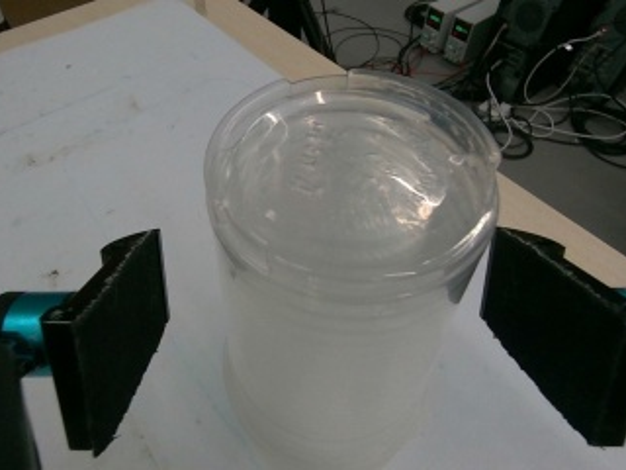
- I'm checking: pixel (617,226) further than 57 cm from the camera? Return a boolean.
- true
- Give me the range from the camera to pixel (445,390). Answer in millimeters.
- Roughly 229 mm.
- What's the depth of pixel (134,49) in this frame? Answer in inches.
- I'd say 16.6 in.
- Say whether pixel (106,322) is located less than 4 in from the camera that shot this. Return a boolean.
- true
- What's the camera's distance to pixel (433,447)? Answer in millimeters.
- It's roughly 213 mm from the lens.
